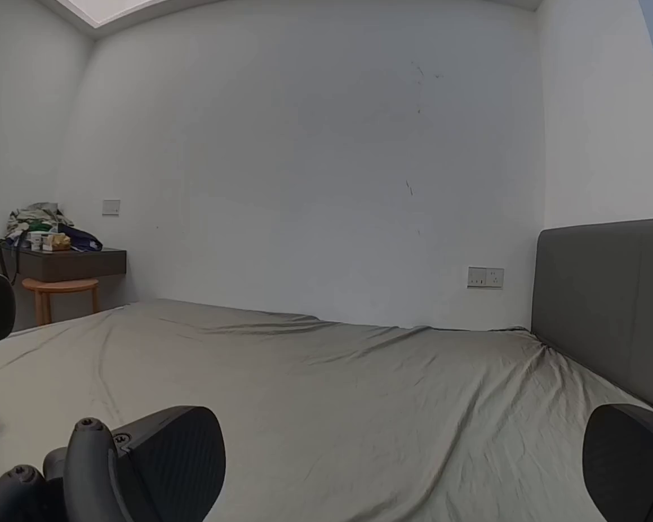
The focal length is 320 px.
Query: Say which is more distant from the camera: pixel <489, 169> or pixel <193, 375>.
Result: pixel <489, 169>
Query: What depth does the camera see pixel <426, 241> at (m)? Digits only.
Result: 1.41
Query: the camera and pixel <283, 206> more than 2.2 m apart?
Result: Nope
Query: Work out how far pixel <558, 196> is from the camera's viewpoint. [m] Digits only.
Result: 1.15
